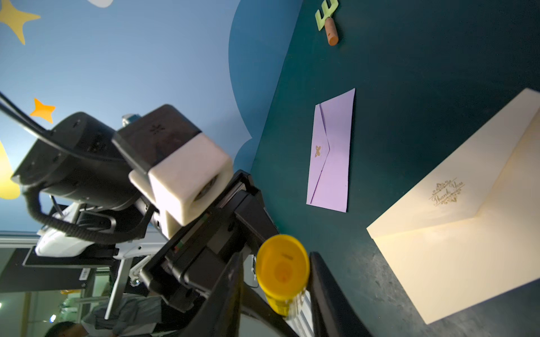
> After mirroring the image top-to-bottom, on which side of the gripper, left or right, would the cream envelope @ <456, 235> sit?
right
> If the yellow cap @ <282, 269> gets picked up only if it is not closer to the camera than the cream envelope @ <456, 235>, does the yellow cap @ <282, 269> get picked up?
no
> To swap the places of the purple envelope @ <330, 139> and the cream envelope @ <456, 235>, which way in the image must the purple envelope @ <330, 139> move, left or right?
right
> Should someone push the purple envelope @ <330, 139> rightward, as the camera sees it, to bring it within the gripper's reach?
no
